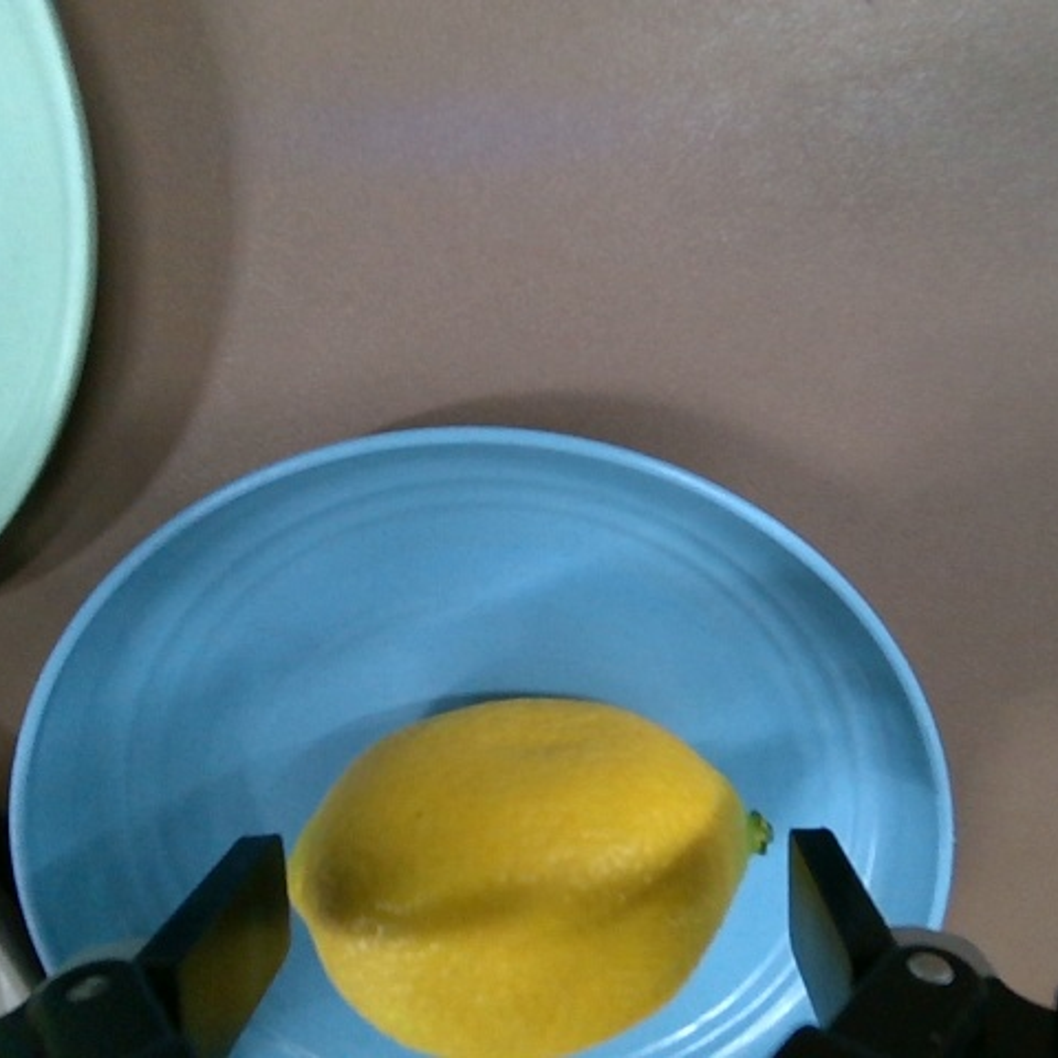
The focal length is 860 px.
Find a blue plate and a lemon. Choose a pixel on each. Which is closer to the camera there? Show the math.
Blue plate: at (479, 576), depth ≈ 17.7 cm
Lemon: at (527, 871), depth ≈ 13.9 cm
Comparison: 13.9 < 17.7
Closer to the camera: lemon
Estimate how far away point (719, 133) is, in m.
0.160
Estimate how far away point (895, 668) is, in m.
0.165
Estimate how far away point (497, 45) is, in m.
0.155
